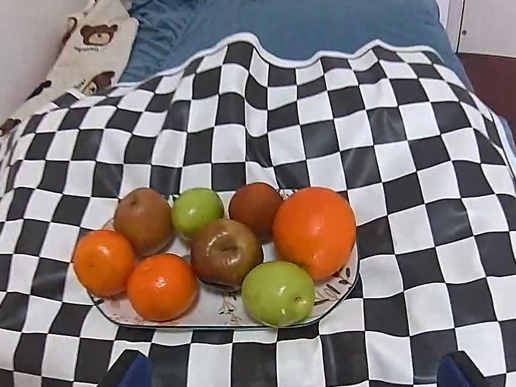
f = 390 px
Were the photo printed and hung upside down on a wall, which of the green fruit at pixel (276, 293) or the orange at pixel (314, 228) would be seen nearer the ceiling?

the green fruit

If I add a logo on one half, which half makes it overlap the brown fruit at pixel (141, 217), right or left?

left

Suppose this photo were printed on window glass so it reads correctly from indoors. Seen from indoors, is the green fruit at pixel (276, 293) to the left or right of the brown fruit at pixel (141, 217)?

right

